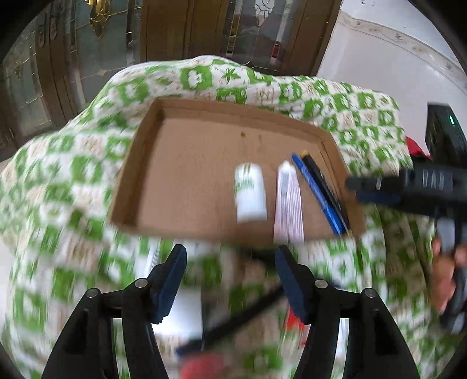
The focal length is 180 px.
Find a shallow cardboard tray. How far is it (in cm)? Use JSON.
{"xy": [187, 163], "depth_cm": 21.8}
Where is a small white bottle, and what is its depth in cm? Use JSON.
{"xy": [251, 192], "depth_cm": 17.8}
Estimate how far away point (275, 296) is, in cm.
16.9
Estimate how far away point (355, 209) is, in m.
0.217
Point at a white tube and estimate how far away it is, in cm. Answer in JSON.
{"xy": [288, 201], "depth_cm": 20.9}
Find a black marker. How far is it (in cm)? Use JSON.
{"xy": [325, 187], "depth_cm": 23.6}
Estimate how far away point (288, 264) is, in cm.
8.9
